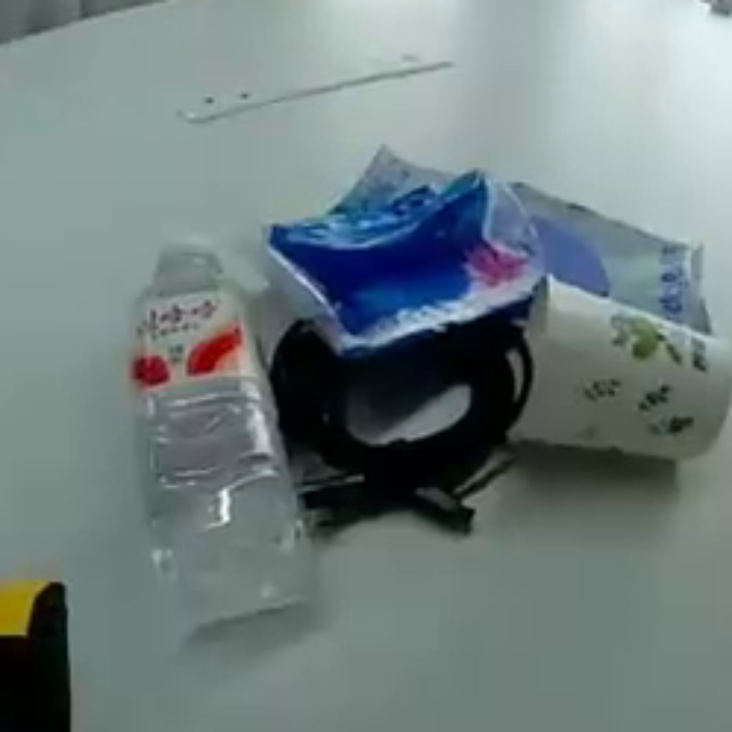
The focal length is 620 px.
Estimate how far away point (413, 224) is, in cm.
28.9
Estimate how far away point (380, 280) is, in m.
0.28
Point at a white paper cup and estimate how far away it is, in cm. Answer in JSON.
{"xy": [630, 380], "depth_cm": 21.5}
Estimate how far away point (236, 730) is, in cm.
15.9
